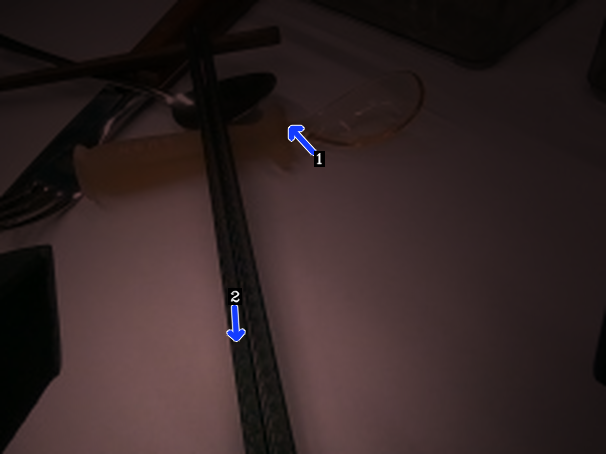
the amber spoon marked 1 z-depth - 21.3 cm.
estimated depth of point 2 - 15.1 cm.
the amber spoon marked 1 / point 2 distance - 9.2 cm.
